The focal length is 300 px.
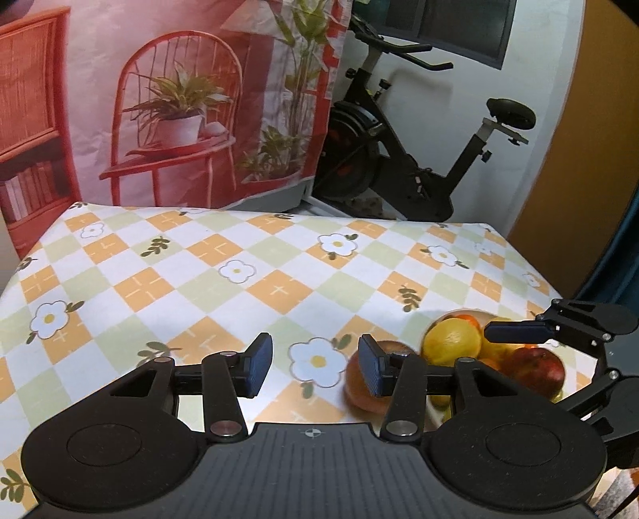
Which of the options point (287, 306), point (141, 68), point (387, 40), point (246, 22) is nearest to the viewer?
point (287, 306)

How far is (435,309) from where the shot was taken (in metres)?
0.357

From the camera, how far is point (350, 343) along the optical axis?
0.976ft

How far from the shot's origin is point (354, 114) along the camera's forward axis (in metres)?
1.209

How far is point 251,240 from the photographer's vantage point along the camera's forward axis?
1.328ft

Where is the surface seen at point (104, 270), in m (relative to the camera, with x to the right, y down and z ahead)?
(-0.259, 0.001, 0.304)

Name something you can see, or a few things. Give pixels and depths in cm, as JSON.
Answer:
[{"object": "table", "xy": [200, 256], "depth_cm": 36.0}, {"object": "exercise bike", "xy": [426, 194], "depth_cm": 121.9}, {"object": "bowl", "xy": [469, 311], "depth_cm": 32.0}, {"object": "red apple", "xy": [539, 367], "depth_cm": 19.2}]

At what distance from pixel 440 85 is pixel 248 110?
95.7 centimetres

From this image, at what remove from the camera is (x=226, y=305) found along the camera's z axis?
1.006 feet

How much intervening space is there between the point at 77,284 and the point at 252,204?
2.964ft

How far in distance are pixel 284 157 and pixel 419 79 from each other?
0.821 m

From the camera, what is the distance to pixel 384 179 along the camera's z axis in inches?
51.78

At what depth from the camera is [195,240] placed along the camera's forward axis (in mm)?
385

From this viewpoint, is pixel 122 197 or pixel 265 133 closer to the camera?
pixel 122 197

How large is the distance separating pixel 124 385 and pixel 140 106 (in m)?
0.755

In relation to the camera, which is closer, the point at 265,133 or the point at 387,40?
the point at 265,133

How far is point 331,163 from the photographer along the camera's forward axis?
138.6 centimetres

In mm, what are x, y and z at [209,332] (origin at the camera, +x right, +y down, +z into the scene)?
(-102, 61, 276)
